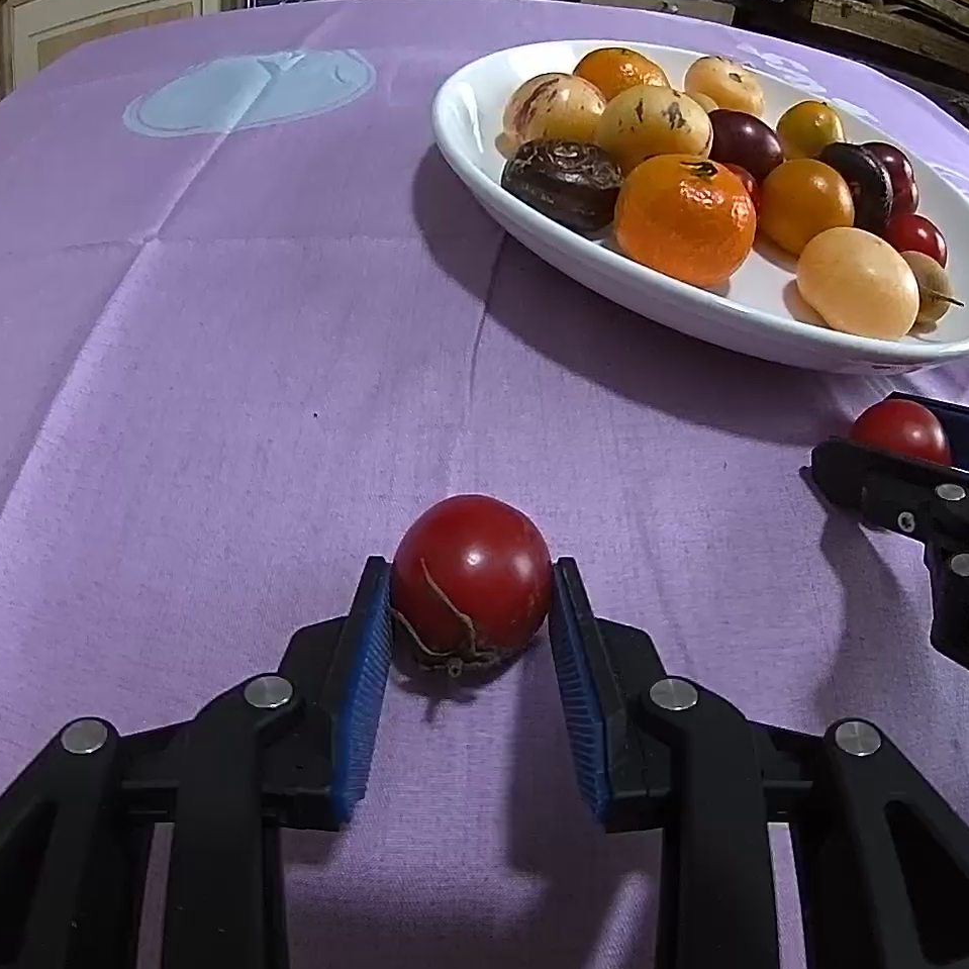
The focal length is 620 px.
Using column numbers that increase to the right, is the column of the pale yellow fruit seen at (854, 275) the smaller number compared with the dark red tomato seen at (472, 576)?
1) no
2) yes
1

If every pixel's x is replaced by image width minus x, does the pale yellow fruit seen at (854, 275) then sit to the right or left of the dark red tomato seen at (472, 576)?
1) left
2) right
1

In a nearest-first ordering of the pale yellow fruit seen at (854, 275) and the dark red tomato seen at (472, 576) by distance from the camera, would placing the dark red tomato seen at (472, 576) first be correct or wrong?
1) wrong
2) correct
2

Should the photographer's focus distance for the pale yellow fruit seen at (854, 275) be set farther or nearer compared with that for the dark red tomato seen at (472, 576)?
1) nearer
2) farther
2

